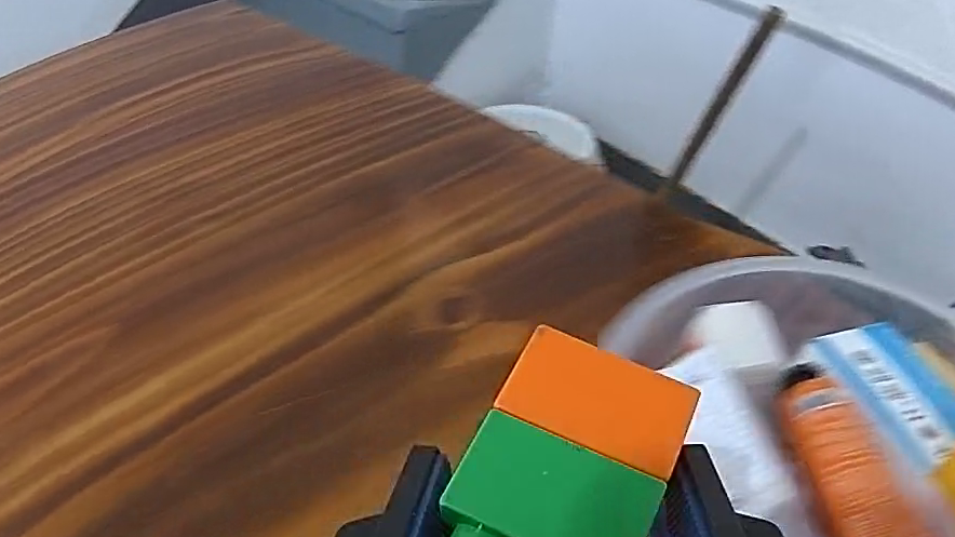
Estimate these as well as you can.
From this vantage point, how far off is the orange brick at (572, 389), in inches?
4.3 inches

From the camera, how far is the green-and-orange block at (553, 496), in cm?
9.8 centimetres

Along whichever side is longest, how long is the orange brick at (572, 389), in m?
0.030 metres

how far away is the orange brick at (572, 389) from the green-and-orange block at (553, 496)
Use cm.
1.9 centimetres

